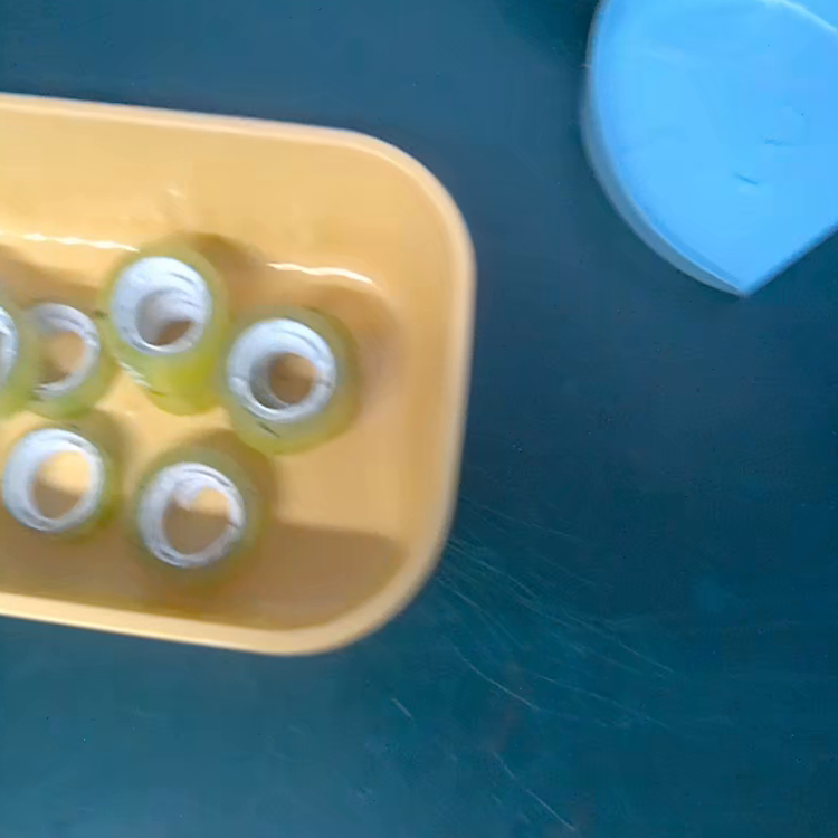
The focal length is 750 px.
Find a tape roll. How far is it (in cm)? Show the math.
Position in the image: (294, 353)
Edge pixels: (223, 389), (358, 374)
Apparent size = √((358 - 223)² + (389 - 374)²) = 136 px
Real size ≈ 5.2 cm
Depth = focal length · real size / apparent size = 750 · 5.2 / 136 = 28.7 cm
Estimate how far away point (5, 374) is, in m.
0.295
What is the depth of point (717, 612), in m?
0.286
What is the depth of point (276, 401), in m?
0.292
